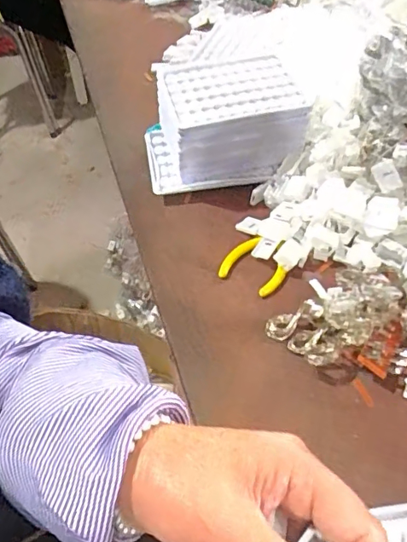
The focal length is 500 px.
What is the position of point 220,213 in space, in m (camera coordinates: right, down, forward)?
(0.017, -0.057, 0.488)

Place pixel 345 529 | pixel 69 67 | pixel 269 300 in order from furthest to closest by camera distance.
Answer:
pixel 69 67 → pixel 269 300 → pixel 345 529

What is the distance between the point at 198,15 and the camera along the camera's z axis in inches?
31.24

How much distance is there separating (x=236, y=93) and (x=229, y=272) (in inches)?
6.77

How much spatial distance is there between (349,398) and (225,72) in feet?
1.048

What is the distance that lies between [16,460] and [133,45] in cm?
69.5

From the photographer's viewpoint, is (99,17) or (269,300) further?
(99,17)

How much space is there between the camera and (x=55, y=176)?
1.769 metres

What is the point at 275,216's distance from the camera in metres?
0.452

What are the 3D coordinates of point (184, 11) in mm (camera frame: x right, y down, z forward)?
(-32, -448, 832)

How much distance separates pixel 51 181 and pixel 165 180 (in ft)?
4.550

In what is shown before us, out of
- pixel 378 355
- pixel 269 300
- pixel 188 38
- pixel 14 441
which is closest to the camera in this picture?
pixel 14 441

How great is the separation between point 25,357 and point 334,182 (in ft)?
1.034

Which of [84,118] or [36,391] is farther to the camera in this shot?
[84,118]

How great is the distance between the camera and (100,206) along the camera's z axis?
1.589 meters

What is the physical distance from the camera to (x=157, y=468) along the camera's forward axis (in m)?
0.233

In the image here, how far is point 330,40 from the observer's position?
0.732 metres

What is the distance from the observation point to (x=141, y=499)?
0.227m

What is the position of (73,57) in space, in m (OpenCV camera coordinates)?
(-0.521, -0.858, 1.939)

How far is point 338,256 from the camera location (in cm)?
43.5

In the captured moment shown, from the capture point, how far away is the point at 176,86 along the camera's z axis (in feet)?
1.562

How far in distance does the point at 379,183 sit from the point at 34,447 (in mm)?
352

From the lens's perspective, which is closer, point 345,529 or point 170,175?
point 345,529
